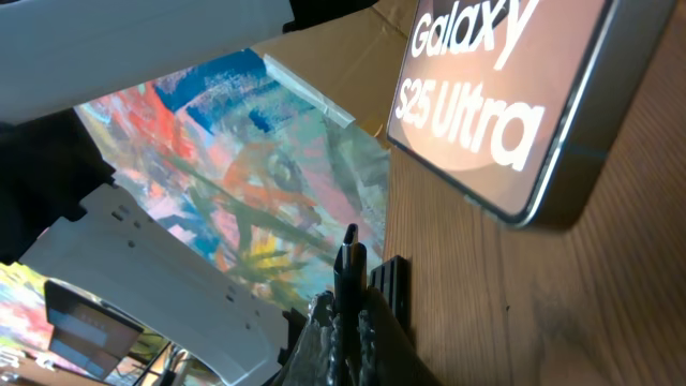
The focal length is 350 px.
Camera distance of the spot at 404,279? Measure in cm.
48.0 centimetres
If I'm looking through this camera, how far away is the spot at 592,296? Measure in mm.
272 millimetres
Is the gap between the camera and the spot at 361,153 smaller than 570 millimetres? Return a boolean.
False
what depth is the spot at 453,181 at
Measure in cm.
7.2 centimetres
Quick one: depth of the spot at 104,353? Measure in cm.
169.2 centimetres
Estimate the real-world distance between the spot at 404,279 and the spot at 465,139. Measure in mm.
436 millimetres
